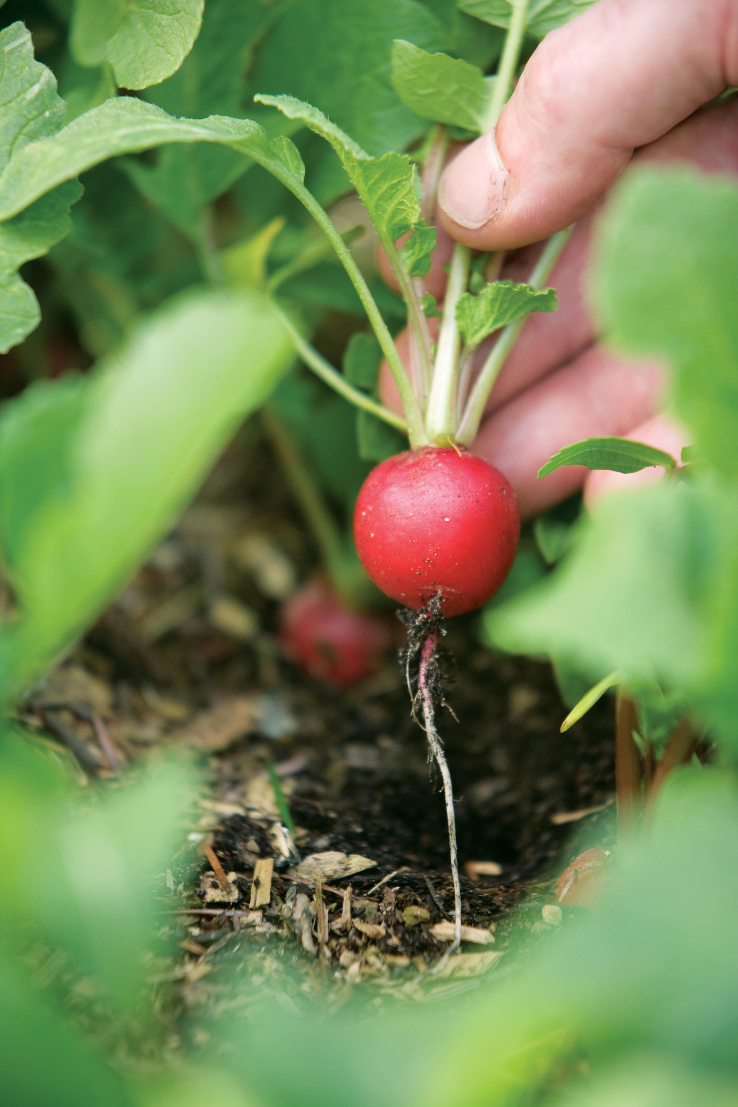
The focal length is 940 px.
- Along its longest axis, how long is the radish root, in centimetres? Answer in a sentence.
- That's around 5.8 cm.
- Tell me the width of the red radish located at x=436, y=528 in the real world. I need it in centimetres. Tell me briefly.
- Roughly 2.7 cm.
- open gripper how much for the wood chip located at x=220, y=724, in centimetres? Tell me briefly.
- roughly 0.9 cm
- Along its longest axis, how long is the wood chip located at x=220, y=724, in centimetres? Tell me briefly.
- Around 2.0 cm, longest side.
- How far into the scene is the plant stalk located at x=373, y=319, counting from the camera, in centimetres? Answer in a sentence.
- The plant stalk located at x=373, y=319 sits about 15.2 cm away.
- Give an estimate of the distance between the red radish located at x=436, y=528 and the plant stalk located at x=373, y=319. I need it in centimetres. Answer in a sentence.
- It comes to 3.5 cm.
